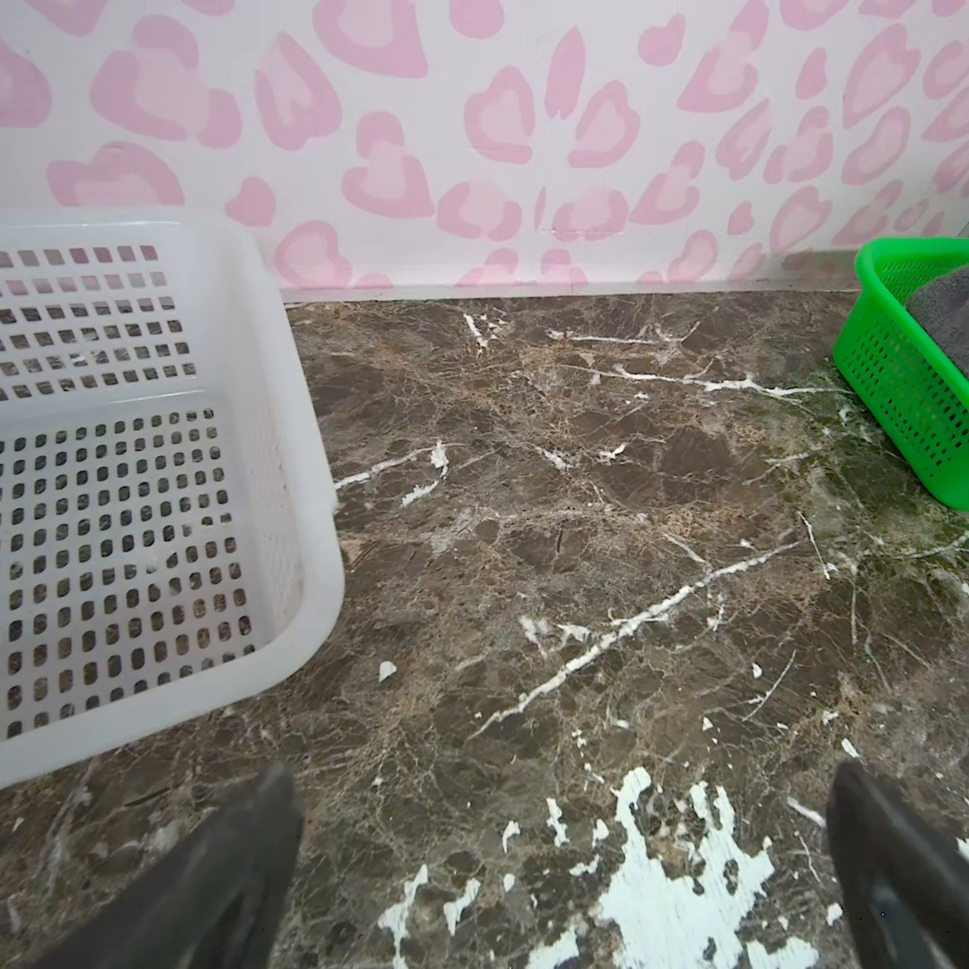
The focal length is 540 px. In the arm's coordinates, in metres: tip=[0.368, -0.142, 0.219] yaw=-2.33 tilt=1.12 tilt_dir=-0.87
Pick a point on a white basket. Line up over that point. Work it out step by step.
White basket: at (69, 492)
Going straight down, the gripper lands at: (449, 875)
Error right in the image ≈ -0.229 m
Error up in the image ≈ 0.164 m
Image right, in the arm's axes = (cos(yaw), sin(yaw)) = (cos(-2.33), sin(-2.33)) = (-0.688, -0.725)
Image up, in the arm's axes = (-sin(yaw), cos(yaw)) = (0.725, -0.688)
Move = error right × image right + error up × image up = -0.229 × (-0.688, -0.725) + 0.164 × (0.725, -0.688) = (0.276, 0.053) m
Goal = tip + move = (0.368, -0.142) + (0.276, 0.053) = (0.644, -0.089) m
Length of the move = √(0.276² + 0.053²) = 0.281 m
Lined up to begin with (within 0.02 m)? 0.281 ≥ 0.02, so no
